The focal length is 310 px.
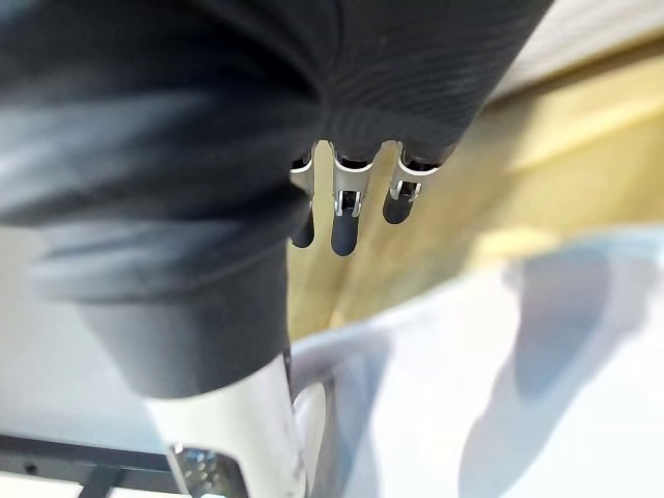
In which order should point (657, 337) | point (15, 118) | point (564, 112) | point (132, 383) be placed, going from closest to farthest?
point (15, 118) < point (132, 383) < point (657, 337) < point (564, 112)

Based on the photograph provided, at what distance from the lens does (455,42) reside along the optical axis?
0.052 metres

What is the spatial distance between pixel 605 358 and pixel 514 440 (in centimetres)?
5.0

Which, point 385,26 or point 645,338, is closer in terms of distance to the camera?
point 385,26

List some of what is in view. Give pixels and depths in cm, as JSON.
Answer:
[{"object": "lavender slipper", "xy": [499, 394], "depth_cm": 14.2}]

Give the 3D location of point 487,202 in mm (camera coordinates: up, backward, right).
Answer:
(32, -164, 86)

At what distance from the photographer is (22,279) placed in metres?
0.242

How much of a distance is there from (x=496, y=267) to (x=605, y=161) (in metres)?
0.062

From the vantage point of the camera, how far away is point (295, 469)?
0.076m

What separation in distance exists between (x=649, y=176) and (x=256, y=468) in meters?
0.176

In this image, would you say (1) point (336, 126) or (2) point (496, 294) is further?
(2) point (496, 294)

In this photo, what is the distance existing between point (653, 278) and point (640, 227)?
2.1 centimetres

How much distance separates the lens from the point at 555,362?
0.135m

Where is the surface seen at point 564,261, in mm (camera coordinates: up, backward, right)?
(0, -137, 105)

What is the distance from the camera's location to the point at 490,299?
0.490 ft

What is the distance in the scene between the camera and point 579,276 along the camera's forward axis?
0.437 feet

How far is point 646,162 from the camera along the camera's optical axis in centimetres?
12.5

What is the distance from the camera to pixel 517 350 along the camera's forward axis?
0.143 m
